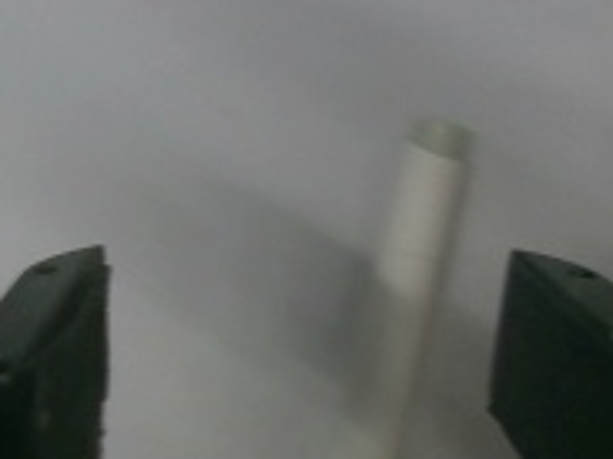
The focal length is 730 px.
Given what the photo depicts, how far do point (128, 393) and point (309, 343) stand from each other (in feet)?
0.138

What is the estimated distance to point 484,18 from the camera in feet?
0.544

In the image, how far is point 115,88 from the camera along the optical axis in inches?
6.76

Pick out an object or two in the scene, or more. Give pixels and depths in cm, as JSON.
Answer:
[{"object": "thin white rod", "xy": [400, 350], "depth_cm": 15.4}]

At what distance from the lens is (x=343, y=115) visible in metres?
0.165

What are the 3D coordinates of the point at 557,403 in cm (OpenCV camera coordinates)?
(3.0, 2.1, 8.9)

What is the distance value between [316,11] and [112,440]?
10.8 centimetres

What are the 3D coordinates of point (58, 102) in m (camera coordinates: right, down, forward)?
(-0.060, -0.031, 0.173)

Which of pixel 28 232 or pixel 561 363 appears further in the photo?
pixel 28 232

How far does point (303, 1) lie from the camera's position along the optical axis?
0.561 ft

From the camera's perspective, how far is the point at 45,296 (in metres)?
0.083

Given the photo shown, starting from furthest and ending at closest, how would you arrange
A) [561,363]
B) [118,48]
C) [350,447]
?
[118,48], [350,447], [561,363]

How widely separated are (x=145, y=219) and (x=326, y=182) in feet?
0.138

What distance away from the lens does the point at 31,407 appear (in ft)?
0.219

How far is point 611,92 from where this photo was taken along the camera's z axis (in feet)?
0.525

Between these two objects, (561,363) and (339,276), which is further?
(339,276)

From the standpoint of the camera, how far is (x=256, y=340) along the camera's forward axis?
0.158 metres

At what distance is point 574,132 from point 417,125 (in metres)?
0.032
